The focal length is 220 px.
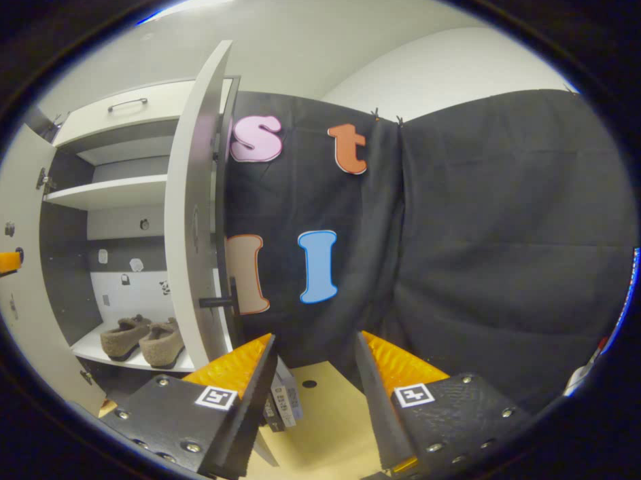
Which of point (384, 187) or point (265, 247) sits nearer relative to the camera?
point (265, 247)

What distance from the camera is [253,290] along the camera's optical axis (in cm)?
70.5

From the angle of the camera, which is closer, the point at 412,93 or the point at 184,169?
the point at 184,169

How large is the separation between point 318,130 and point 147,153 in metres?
0.659

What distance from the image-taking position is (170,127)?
35.5 cm

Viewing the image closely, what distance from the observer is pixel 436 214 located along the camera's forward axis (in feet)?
2.614

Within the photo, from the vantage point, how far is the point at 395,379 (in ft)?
0.261

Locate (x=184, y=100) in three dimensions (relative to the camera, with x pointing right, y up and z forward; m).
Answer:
(-0.298, 0.360, 0.322)

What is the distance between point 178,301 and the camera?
132 millimetres

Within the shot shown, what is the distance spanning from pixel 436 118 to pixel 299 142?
669mm

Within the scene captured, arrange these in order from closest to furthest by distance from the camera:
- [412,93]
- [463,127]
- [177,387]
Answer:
[177,387], [463,127], [412,93]

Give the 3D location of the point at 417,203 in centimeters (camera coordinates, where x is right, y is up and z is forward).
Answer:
(42.4, 18.3, 87.9)

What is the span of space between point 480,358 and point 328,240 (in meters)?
0.781

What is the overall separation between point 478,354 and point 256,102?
1.395m

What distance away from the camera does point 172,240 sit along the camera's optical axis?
129mm

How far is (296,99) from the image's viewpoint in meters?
0.793

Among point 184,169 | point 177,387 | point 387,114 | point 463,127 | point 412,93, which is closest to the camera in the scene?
point 177,387

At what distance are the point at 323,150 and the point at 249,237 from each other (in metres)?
0.483

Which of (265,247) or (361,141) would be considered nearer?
(265,247)

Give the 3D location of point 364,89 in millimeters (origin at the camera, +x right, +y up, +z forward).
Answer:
(465, 1746, 1707)

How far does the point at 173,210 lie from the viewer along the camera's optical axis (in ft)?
0.422

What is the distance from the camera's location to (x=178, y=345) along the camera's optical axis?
369 mm

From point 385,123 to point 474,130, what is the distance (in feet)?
1.594
